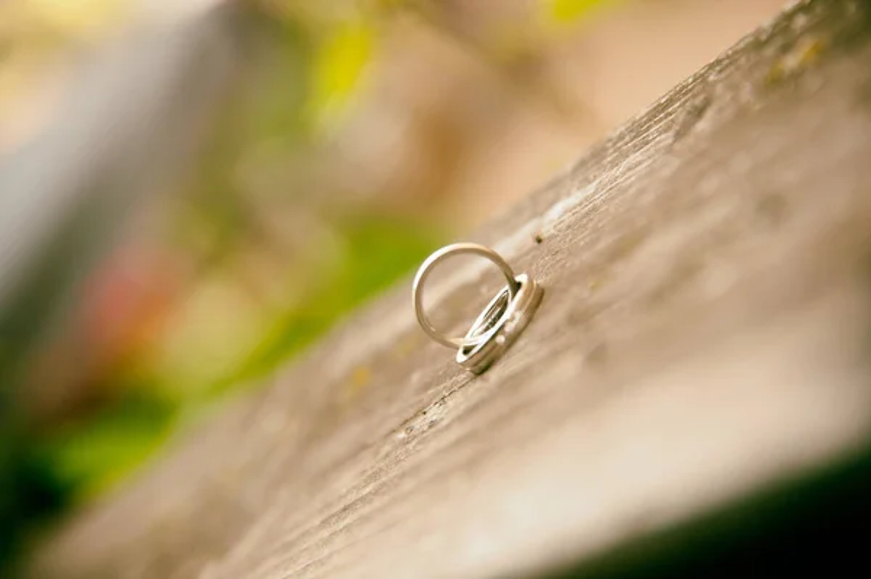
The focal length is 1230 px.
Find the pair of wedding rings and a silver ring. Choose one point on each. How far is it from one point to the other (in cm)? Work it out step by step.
Pair of wedding rings: pixel (489, 318), depth ≈ 24.3 cm
Silver ring: pixel (428, 269), depth ≈ 24.6 cm
Gap in the image plane ≈ 1.6 cm
Depth gap = 24.6 - 24.3 = 0.3 cm
Total distance = √(gap in the image plane² + depth gap²) = √(1.6² + 0.3²) = 1.6 cm
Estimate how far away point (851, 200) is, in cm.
16.9
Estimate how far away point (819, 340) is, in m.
0.15
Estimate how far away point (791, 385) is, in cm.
15.4
